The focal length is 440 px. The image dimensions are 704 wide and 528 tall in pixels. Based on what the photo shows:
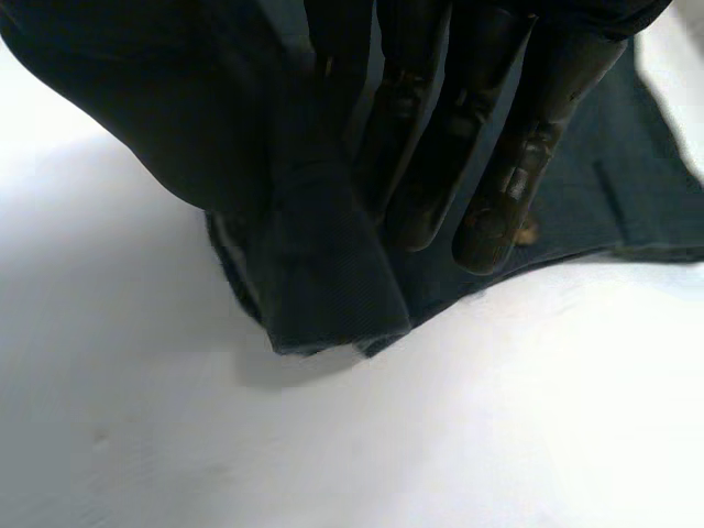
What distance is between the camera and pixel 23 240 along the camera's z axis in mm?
221

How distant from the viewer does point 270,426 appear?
0.220 meters

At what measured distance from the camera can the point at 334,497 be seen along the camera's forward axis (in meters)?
0.216

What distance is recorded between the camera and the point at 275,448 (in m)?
0.217

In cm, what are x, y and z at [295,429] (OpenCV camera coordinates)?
(-2.7, 8.7, 22.2)

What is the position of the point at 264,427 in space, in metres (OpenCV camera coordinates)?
(-0.042, 0.085, 0.219)

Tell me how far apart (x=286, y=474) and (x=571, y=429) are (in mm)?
168

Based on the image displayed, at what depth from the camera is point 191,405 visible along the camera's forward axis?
0.215 metres

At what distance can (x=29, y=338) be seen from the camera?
20.8 centimetres

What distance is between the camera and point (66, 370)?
208 mm

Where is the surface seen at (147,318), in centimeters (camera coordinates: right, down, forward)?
(-10.4, 3.0, 22.4)

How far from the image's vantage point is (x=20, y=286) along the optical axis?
215 millimetres

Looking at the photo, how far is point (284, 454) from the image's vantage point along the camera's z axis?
0.217 metres
